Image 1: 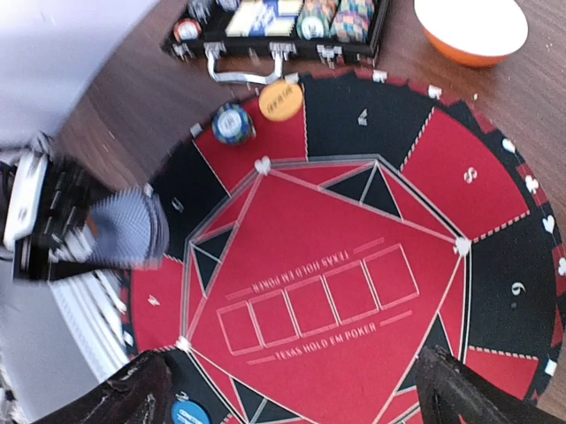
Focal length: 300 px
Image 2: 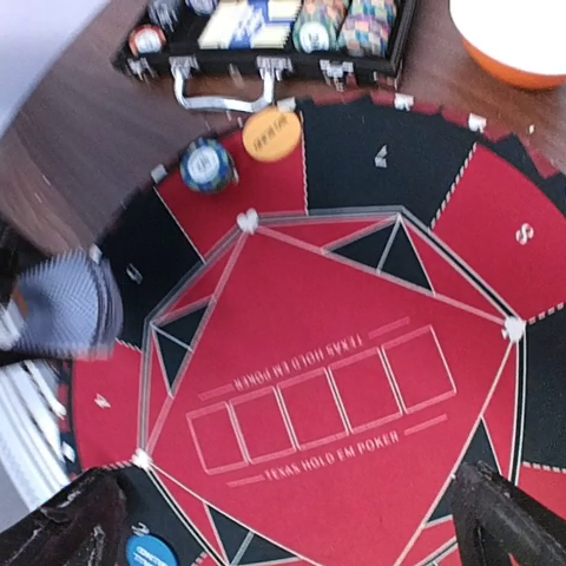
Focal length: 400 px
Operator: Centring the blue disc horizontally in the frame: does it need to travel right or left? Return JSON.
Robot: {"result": "right"}
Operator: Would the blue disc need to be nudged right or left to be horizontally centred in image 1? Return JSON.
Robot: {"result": "right"}
